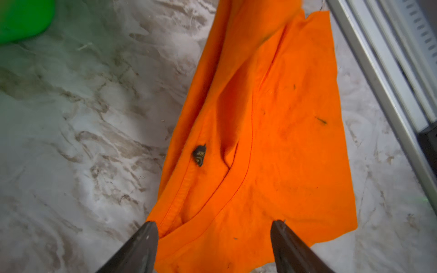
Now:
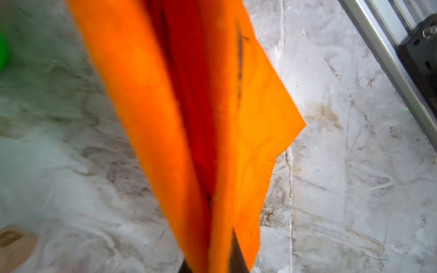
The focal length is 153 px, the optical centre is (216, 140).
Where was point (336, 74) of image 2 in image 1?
[356, 140]
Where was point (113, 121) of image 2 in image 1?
[121, 114]
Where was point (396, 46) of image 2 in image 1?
[416, 133]
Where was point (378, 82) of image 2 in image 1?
[397, 161]
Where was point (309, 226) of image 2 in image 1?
out of view
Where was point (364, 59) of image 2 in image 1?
[384, 134]
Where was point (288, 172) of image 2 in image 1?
hidden
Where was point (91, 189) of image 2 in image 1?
[67, 177]
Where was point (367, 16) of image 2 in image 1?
[389, 97]
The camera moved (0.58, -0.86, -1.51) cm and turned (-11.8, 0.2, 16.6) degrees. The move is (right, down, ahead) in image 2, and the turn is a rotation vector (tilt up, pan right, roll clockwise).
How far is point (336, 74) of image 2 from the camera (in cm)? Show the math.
Same point in image 1: (356, 140)
Lens distortion: small
Corrected for the turn = (356, 140) rotated by (11.8, -0.2, -16.6) degrees = (351, 66)
Shift in x = 351 − 336 = 15 px
Pixels from centre = 351 − 216 = 135 px
Depth = (focal length × move right − pixels from centre × move ahead) ÷ shift = (153 × 0.58 − 135 × (-1.51)) ÷ 15 = (88.74 − (-203.85)) ÷ 15 = 292.59 ÷ 15 = 19.5 cm
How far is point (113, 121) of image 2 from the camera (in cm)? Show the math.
Same point in image 1: (121, 114)
Lens distortion: small
Corrected for the turn = (121, 114) rotated by (11.8, -0.2, -16.6) degrees = (108, 111)
Shift in y = 111 − 121 = -10 px
Pixels from centre = 111 − 140 = -29 px
Depth = (focal length × move down − pixels from centre × move ahead) ÷ shift = (153 × (-0.86) − (-29) × (-1.51)) ÷ (-10) = (-131.58 − 43.79) ÷ (-10) = -175.37 ÷ (-10) = 17.5 cm
